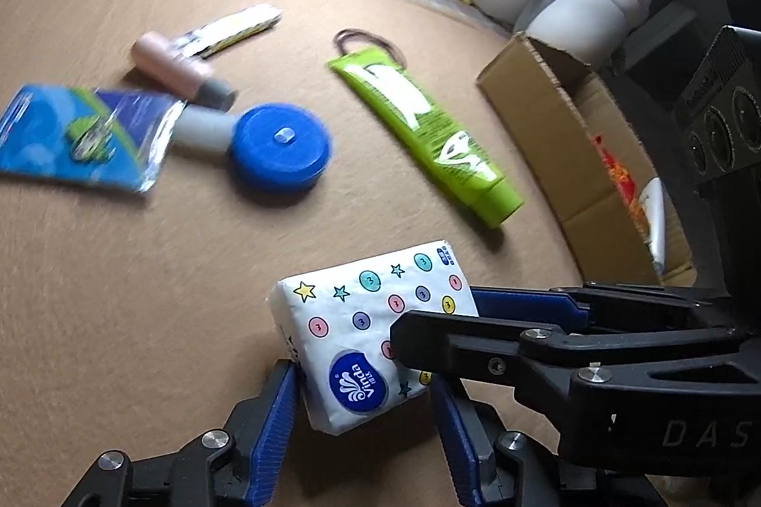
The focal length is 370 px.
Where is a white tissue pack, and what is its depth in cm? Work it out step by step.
Pixel: (333, 317)
Edge pixels: (357, 261), (405, 400)
Size in the image = sqrt((405 - 357)^2 + (400 - 261)^2) = 147 px
Real size: about 5.0 cm
Depth = focal length * real size / size in the image = 370 * 5.0 / 147 = 12.6 cm
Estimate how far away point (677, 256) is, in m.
0.293
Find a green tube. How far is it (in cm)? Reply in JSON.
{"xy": [439, 142], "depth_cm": 21.4}
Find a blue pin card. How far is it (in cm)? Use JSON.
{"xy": [112, 129], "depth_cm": 13.3}
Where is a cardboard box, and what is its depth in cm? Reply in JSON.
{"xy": [547, 99], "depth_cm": 23.5}
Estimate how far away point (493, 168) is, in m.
0.209
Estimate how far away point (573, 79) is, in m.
0.332
